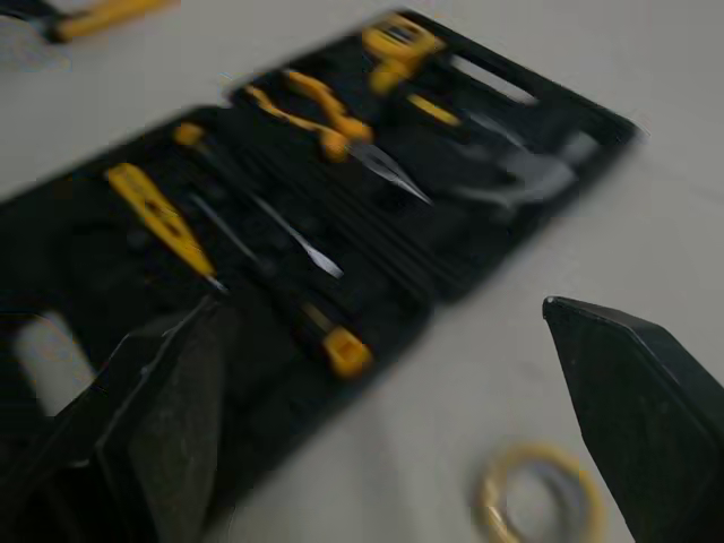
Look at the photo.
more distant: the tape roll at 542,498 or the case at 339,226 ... the case
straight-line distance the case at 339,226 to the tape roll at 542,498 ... 17.3 centimeters
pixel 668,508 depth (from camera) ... 6.2 centimeters
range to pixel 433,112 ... 32.1 centimeters
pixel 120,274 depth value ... 25.1 centimeters
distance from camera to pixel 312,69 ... 35.9 centimeters
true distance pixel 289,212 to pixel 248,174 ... 4.2 centimeters
